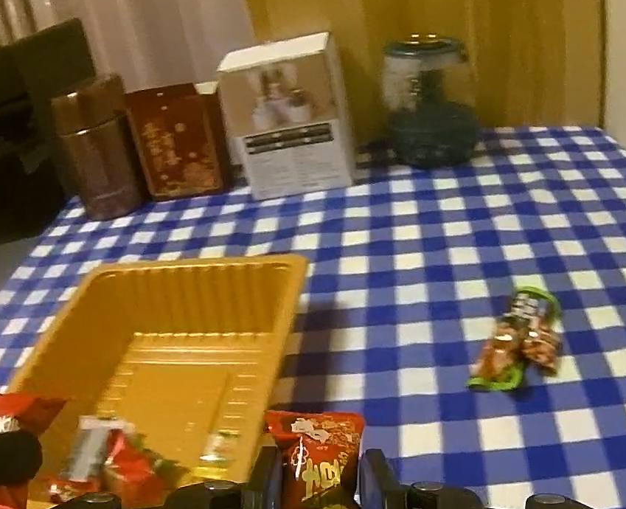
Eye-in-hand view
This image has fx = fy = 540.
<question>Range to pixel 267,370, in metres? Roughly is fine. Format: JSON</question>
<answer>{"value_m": 0.35}</answer>
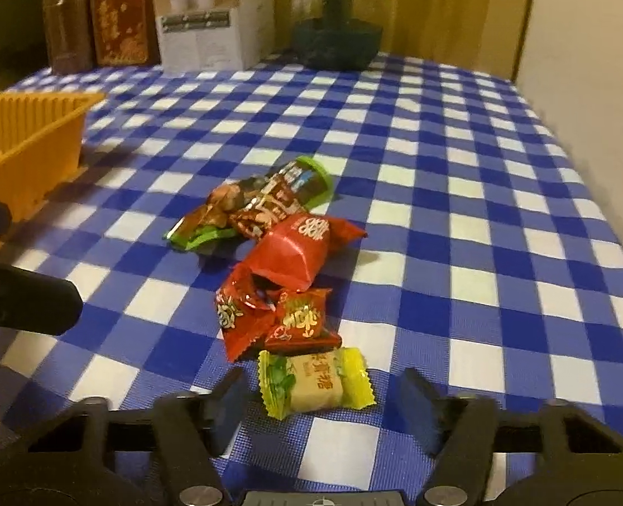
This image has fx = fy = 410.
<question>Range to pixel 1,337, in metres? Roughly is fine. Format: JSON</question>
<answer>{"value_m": 0.18}</answer>
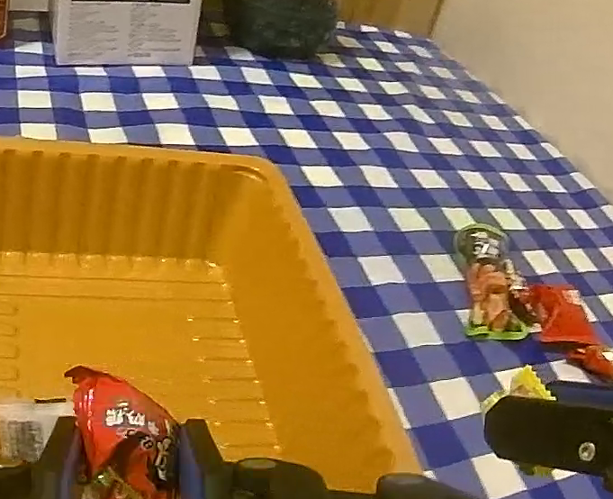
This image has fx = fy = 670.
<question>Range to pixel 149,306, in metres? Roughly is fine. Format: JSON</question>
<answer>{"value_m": 0.39}</answer>
